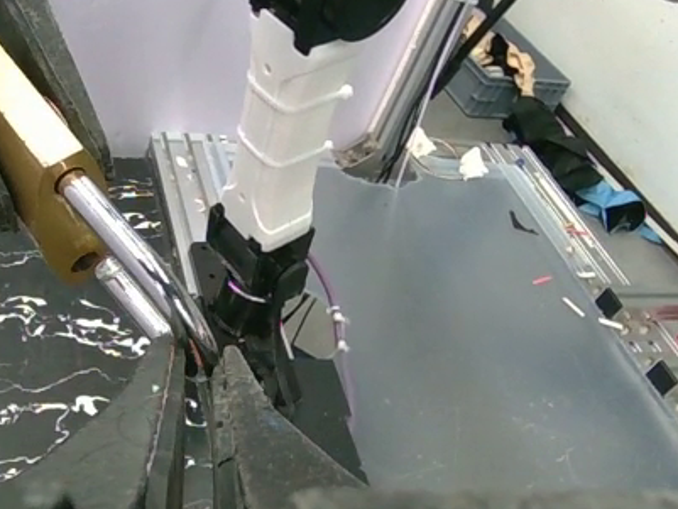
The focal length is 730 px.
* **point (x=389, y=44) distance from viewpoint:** 88.8 cm
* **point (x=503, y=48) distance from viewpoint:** 286.5 cm
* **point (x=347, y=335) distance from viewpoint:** 75.1 cm
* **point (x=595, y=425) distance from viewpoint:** 79.0 cm
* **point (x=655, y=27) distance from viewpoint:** 271.8 cm
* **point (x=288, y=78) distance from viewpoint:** 46.8 cm
